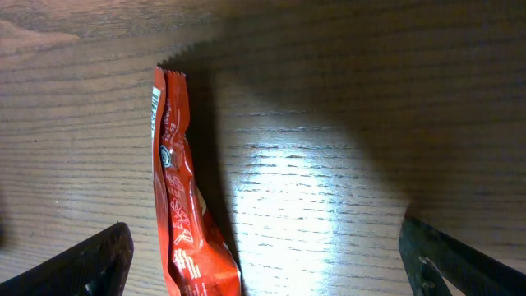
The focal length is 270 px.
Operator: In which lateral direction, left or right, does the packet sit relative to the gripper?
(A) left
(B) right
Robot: A
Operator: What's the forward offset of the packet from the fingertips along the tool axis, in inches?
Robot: 0.3 inches
